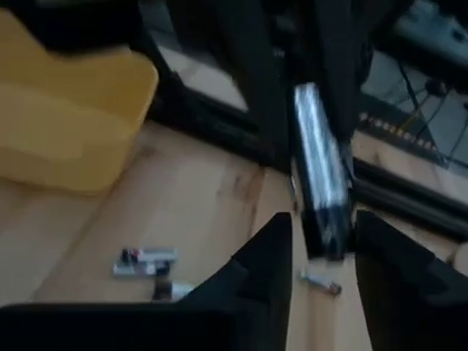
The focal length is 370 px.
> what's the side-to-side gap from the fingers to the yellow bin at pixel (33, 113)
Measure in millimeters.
257 millimeters to the left, approximately.
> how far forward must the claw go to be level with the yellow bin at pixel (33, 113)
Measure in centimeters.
About 25.9 centimeters, forward only.
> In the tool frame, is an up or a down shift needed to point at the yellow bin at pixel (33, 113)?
Go down.
